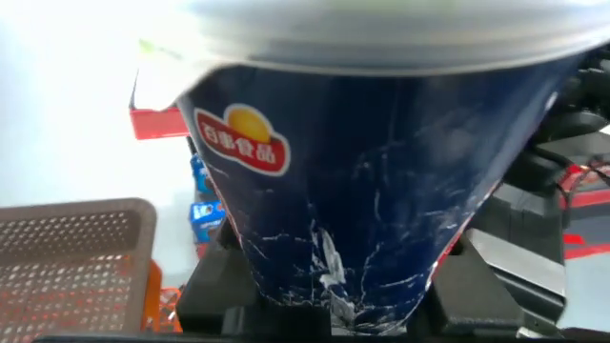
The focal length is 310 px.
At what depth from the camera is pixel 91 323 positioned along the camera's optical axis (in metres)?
0.37

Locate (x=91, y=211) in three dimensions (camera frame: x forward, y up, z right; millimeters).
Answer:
(373, -43, -255)

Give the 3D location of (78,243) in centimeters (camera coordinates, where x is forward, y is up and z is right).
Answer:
(39.1, -8.5, -28.4)

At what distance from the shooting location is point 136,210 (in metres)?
0.38

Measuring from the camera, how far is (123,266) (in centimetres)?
40.4

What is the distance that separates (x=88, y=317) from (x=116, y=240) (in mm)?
92

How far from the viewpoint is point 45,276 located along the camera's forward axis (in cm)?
38.6

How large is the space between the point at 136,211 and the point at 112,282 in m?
0.10

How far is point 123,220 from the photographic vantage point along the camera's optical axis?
389 millimetres

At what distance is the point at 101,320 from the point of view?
37.0 centimetres

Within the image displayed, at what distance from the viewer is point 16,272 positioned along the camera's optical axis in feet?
1.25

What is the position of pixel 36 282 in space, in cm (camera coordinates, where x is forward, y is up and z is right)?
(38.4, -13.1, -33.0)

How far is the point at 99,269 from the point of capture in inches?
15.75

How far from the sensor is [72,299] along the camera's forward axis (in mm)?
378
